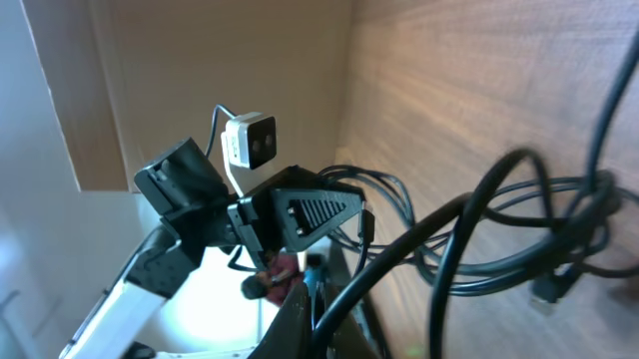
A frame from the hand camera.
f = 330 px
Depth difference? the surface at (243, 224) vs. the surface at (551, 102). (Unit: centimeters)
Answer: 5.2 centimetres
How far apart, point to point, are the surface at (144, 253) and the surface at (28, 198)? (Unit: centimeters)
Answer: 251.1 centimetres
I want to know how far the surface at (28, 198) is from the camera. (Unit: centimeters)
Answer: 214.0 centimetres
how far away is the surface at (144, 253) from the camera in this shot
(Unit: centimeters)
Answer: 33.4 centimetres
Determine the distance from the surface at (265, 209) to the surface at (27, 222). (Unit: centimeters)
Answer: 275.4 centimetres
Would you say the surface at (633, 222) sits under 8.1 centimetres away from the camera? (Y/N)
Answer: N
